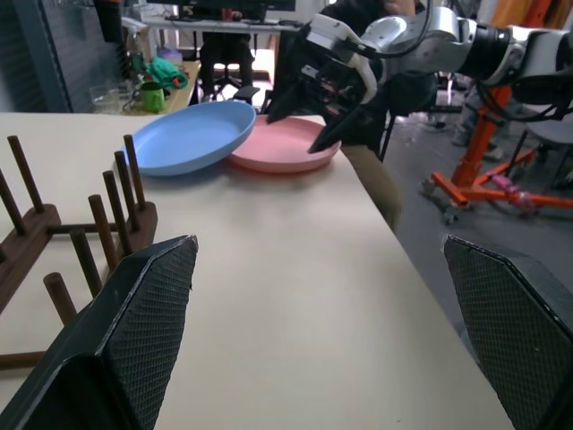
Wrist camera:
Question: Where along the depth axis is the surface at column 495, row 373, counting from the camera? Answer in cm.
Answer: About 7.8 cm.

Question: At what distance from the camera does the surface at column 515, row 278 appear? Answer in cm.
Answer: Close to 7.1 cm.

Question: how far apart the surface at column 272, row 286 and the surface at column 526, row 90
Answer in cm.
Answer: Around 35.3 cm.

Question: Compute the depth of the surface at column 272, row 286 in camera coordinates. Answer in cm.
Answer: 29.6 cm from the camera.

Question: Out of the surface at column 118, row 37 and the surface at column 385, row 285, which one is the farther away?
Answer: The surface at column 118, row 37, by depth.

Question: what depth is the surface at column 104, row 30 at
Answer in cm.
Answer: Around 106.8 cm.

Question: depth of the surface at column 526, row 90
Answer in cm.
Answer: I'd say 38.8 cm.

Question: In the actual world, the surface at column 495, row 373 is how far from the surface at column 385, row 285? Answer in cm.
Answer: Somewhere around 23.4 cm.

